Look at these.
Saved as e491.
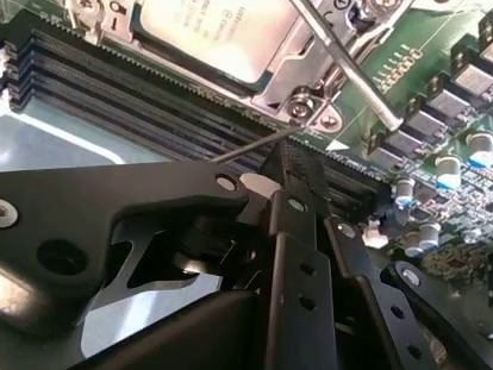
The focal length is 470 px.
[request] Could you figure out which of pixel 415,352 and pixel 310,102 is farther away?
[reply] pixel 310,102
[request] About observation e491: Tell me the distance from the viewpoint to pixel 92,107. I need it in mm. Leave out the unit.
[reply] 180
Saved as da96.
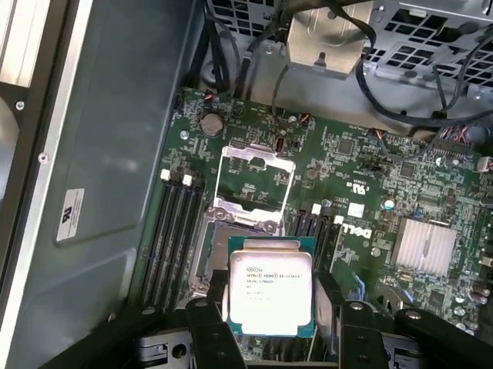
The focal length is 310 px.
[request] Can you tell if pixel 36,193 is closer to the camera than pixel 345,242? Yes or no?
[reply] yes
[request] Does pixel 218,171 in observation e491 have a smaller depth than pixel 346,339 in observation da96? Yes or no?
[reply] no
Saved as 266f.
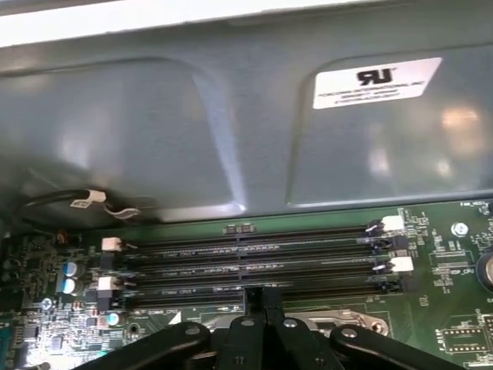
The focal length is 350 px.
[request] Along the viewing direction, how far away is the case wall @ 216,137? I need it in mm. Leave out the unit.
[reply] 117
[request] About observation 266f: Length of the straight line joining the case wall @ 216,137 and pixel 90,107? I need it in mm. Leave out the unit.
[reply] 40
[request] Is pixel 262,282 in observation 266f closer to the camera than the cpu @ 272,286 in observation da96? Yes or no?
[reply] no
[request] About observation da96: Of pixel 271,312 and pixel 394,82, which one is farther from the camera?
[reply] pixel 394,82
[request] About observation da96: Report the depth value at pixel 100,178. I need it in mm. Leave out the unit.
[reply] 195
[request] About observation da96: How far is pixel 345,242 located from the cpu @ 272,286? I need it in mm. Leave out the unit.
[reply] 145
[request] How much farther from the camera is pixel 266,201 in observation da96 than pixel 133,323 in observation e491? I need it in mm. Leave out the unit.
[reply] 105
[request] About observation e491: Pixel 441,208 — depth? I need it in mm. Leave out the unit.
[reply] 181
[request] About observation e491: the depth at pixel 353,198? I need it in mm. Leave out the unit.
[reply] 183
